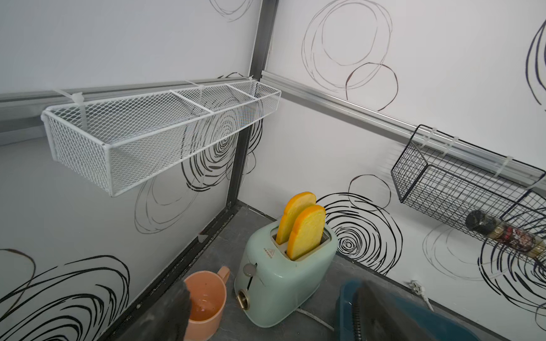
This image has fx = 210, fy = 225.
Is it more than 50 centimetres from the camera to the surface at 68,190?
no
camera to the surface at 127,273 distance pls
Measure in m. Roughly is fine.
0.43 metres
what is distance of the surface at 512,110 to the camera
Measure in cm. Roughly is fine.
44 centimetres
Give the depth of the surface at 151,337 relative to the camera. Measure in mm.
67 millimetres
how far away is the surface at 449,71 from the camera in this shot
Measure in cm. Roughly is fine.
46 centimetres
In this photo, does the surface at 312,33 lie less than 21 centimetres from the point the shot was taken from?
no
